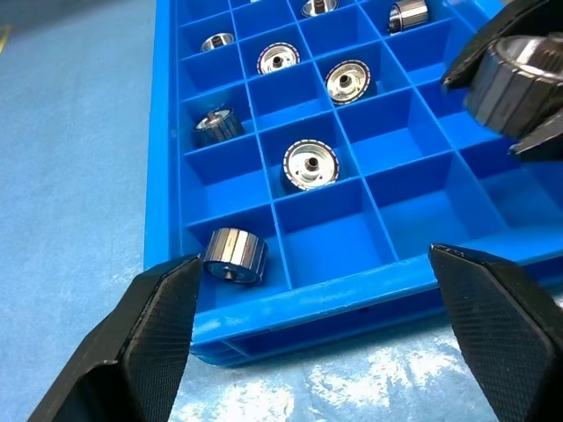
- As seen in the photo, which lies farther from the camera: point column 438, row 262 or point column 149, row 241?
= point column 149, row 241
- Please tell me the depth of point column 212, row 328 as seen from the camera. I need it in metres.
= 0.154
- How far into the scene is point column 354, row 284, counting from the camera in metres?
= 0.149
